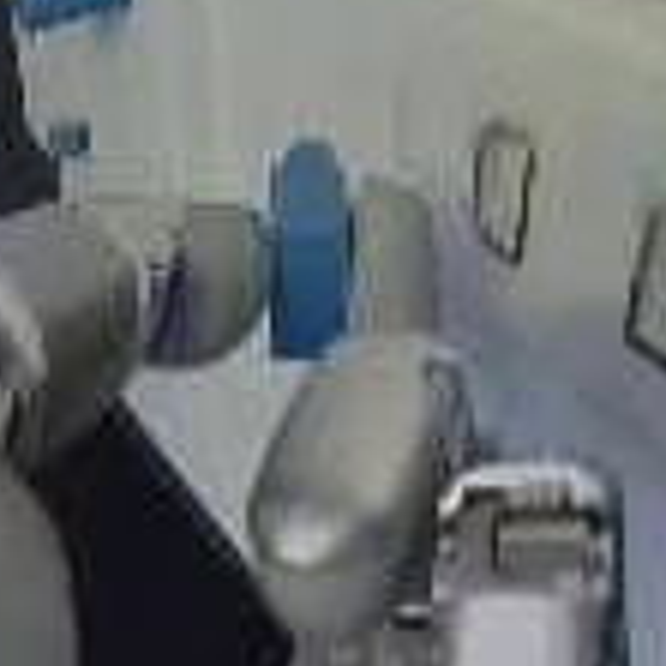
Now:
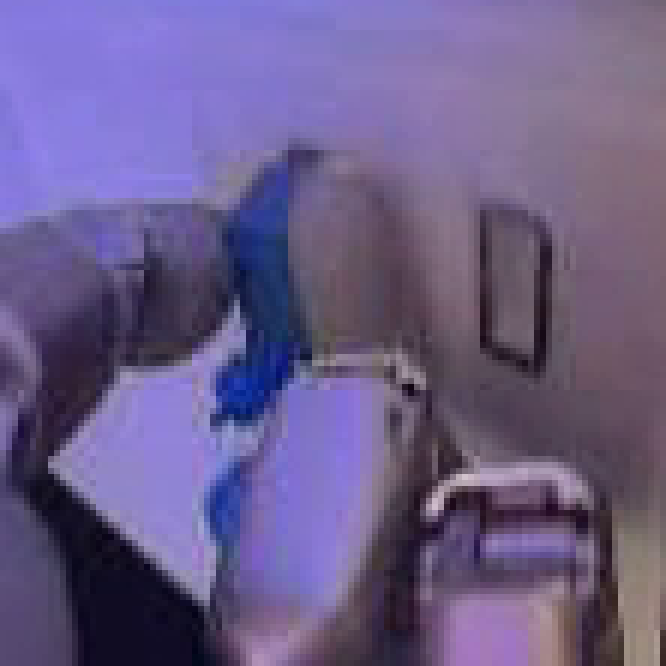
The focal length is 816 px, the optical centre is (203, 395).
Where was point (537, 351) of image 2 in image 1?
out of view
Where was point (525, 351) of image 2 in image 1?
[661, 346]
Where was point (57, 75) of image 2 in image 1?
[271, 14]
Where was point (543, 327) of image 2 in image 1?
out of view
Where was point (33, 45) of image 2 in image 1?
out of view
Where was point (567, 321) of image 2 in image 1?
out of view
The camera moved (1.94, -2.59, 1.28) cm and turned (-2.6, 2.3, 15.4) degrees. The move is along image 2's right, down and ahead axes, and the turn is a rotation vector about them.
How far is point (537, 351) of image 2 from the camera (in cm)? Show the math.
In image 1: out of view, so can't triangulate
Depth by eye ~ 11.1 cm
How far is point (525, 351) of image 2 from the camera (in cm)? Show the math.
In image 1: (661, 346)
Lens distortion: too large to triangulate
Depth by eye ~ 11.3 cm
